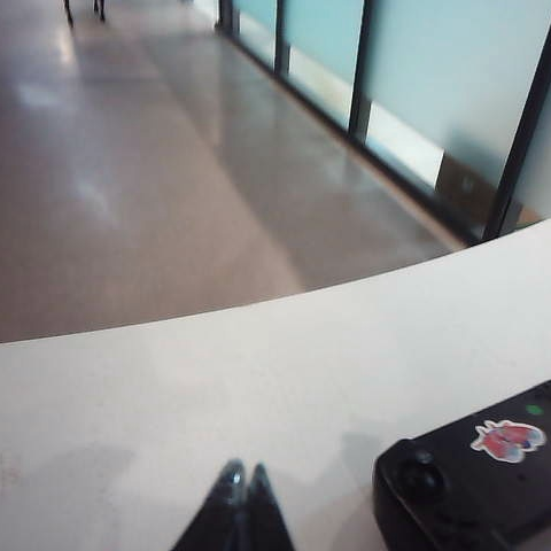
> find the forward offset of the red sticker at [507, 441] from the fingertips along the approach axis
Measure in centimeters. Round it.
18
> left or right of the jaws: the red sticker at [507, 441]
right
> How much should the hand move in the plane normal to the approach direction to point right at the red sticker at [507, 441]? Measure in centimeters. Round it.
right by 15, down by 18
